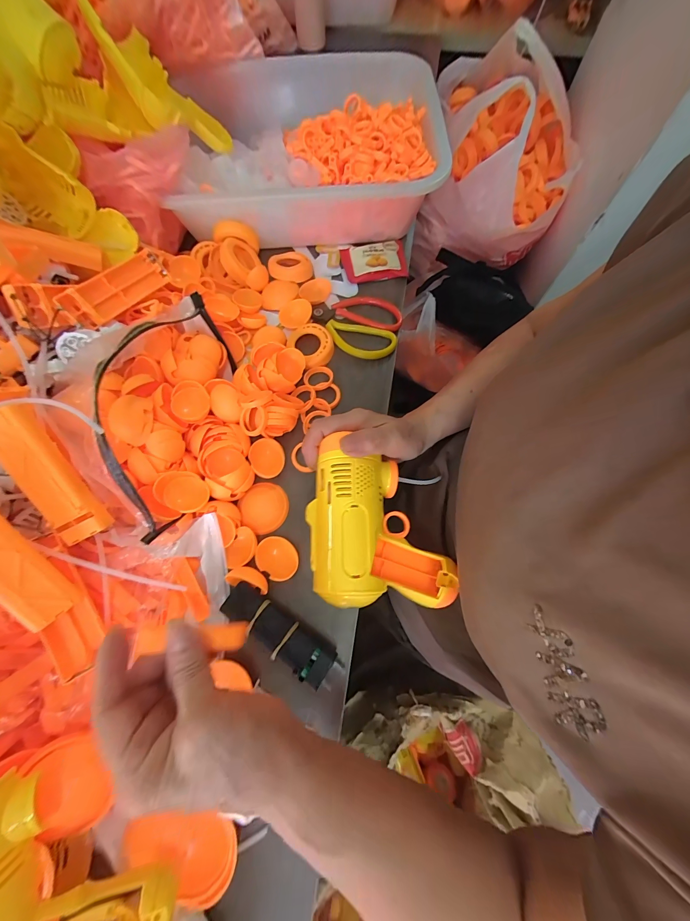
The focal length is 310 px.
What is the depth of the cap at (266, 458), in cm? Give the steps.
Edges: (266, 437), (266, 479)
Real span: about 4.5 cm
Apparent span = 479 - 437 = 42 px
Distance from the camera = focal length * real span / apparent span = 310 * 4.5 / 42 = 33.2 cm
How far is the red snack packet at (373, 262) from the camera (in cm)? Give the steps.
Edges: (341, 265), (405, 257)
Real span: about 8.9 cm
Apparent span = sqrt((405 - 341)^2 + (265 - 257)^2) = 64 px
Distance from the camera = focal length * real span / apparent span = 310 * 8.9 / 64 = 43.1 cm
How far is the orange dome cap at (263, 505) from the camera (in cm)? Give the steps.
Edges: (263, 482), (263, 535)
Real span: about 5.5 cm
Apparent span = 535 - 482 = 53 px
Distance from the camera = focal length * real span / apparent span = 310 * 5.5 / 53 = 32.2 cm
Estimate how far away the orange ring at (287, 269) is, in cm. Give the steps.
Edges: (267, 263), (314, 272)
Real span: about 6.4 cm
Apparent span = sqrt((314 - 267)^2 + (272 - 263)^2) = 48 px
Distance from the camera = focal length * real span / apparent span = 310 * 6.4 / 48 = 41.3 cm
